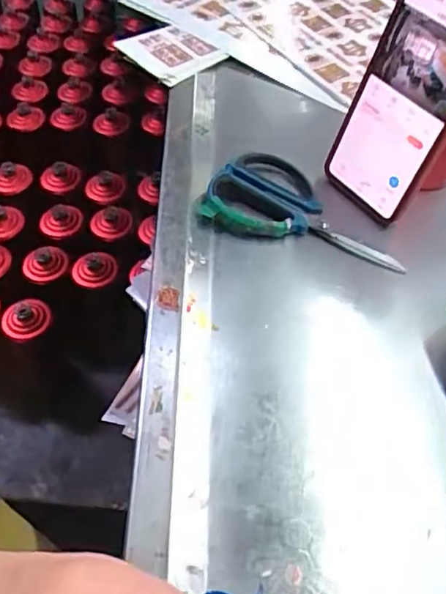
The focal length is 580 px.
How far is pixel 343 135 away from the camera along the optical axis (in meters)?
0.484

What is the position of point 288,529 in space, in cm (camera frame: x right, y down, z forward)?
(3.7, 13.1, 33.2)

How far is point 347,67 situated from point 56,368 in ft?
2.265

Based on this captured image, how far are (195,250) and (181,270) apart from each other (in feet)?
0.078

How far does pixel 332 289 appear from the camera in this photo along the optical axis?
0.440 metres

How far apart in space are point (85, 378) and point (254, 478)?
2.386 ft

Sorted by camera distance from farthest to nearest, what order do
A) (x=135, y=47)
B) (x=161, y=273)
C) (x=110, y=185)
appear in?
(x=110, y=185), (x=135, y=47), (x=161, y=273)

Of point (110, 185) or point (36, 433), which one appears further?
point (110, 185)

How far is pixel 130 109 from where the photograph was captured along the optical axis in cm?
124.4

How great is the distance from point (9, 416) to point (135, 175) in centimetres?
57.2

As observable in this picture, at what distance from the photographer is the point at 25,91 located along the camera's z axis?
1.257 m

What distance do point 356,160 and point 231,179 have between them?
0.103 meters

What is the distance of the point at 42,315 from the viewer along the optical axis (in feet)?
3.025

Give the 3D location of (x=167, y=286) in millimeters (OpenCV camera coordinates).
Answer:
(-40, -7, 416)

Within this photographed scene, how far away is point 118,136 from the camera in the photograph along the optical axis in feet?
4.019

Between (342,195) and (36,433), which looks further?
(36,433)

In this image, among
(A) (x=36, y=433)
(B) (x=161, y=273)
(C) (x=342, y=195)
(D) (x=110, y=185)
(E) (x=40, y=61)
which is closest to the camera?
(B) (x=161, y=273)

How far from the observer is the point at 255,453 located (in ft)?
1.173

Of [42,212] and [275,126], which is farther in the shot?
[42,212]

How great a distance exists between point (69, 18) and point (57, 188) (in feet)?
2.023

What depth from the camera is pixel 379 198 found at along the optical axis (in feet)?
1.574

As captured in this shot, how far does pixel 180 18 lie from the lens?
0.644 meters

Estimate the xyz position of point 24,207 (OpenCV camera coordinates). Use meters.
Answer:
(-0.373, -0.168, 1.084)
